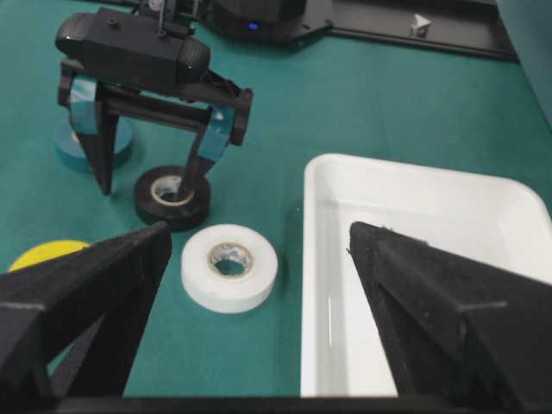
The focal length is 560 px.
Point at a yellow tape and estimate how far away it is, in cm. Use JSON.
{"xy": [45, 252], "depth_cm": 42.2}
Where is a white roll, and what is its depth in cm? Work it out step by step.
Position in the image: (225, 293)
Edges: (182, 268), (277, 268)
Apparent size = 277 − 182 = 95 px
Actual size ≈ 7.4 cm
Depth = focal length × actual size / apparent size = 560 × 7.4 / 95 = 43.6 cm
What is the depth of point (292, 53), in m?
0.719
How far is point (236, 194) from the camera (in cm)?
52.1
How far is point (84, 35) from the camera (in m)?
0.357
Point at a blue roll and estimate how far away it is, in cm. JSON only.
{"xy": [70, 151], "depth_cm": 50.3}
